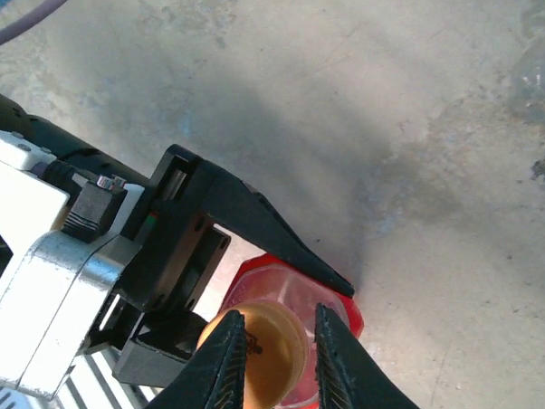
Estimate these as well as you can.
Calculate the distance from the spot at pixel <139, 59> to the spot at pixel <420, 191>. In cm, please. Tell me briefly. Around 33.7 centimeters, point to point.
Calculate the distance from the spot at pixel <68, 337> to the spot at pixel <473, 203>. In cm, please. Tell me briefly. Around 30.7 centimeters, point to point.
Calculate the distance from the spot at pixel <454, 33> to the spot at pixel <393, 190>. In cm, please. Tell me briefly. Around 16.5 centimeters, point to point.
